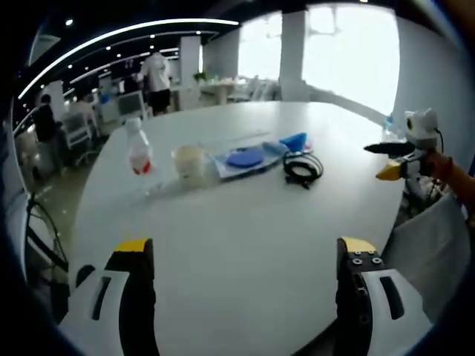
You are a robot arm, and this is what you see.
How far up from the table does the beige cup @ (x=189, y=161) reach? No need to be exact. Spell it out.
Seven centimetres
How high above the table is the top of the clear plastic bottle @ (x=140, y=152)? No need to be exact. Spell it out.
Sixteen centimetres
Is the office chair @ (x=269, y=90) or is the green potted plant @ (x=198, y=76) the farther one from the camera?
The green potted plant
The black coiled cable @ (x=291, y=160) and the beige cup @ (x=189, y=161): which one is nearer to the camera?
The beige cup
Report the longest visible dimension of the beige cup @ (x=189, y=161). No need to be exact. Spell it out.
Nine centimetres
